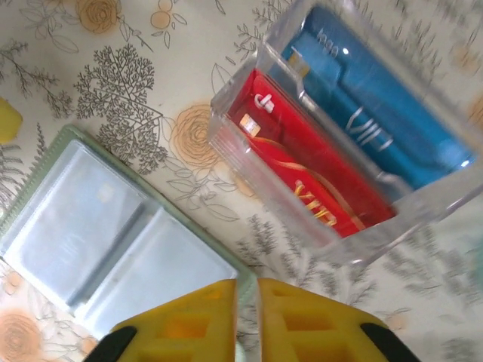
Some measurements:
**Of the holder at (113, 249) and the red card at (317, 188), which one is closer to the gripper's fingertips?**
the red card

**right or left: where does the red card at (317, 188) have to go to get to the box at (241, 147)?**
left

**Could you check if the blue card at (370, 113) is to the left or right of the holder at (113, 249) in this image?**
right

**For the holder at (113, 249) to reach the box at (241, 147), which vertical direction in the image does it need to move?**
up

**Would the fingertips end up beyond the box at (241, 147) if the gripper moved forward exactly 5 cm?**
no

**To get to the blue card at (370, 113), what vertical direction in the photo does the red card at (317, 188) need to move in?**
up

